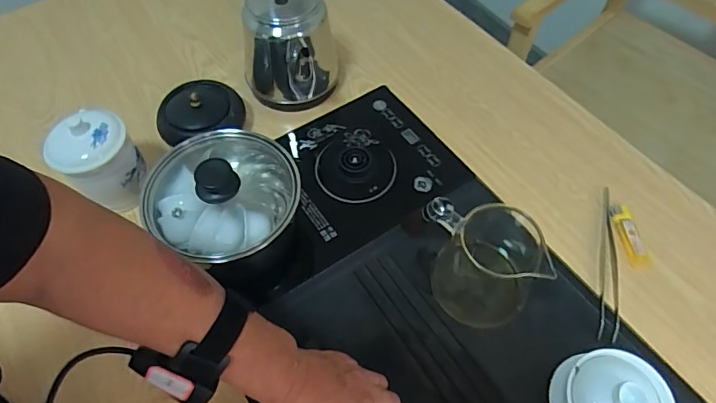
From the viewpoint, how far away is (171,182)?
507 millimetres

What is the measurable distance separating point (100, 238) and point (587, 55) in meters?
1.17

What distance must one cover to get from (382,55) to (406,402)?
51.5 cm

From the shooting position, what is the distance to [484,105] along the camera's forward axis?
0.69 meters

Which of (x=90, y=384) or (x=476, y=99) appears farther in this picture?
(x=476, y=99)

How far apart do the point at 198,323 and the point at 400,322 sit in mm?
260

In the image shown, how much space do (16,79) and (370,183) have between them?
1.877ft

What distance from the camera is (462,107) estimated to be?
0.69 meters

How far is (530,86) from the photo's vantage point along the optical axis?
700 millimetres

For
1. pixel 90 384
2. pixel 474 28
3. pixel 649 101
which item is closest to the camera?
pixel 90 384

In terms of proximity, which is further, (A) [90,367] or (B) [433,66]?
(B) [433,66]

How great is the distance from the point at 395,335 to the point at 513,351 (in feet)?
0.41

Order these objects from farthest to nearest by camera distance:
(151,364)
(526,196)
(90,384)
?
(526,196), (90,384), (151,364)

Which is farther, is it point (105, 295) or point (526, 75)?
point (526, 75)

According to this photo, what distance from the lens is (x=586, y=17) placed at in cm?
124.2

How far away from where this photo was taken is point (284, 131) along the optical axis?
67.7 cm

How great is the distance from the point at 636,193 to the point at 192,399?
0.55 metres

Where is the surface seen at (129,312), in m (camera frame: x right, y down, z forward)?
(-0.150, 0.073, 0.312)

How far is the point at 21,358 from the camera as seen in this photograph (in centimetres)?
49.2

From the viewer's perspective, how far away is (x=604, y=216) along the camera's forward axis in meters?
0.59

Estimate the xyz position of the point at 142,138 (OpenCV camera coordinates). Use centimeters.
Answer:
(-30.7, -8.9, 67.3)

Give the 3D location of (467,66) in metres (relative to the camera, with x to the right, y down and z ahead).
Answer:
(0.167, -0.205, 0.729)

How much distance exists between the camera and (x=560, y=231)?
0.59 metres
